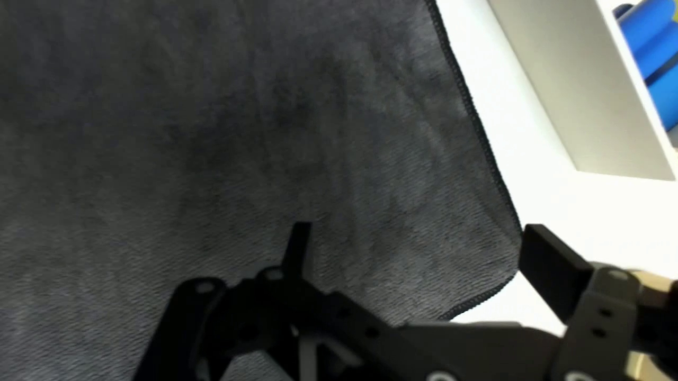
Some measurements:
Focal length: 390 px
Of pixel (253, 122) and pixel (452, 344), the more remote from the camera is pixel (253, 122).
The estimated depth of pixel (7, 172) from the camera is 16.9 centimetres.
Relative to the camera, pixel (509, 157) sits at a depth of 23.1 centimetres.
Seen from the camera, pixel (635, 90) lies at a depth of 17.5 centimetres.
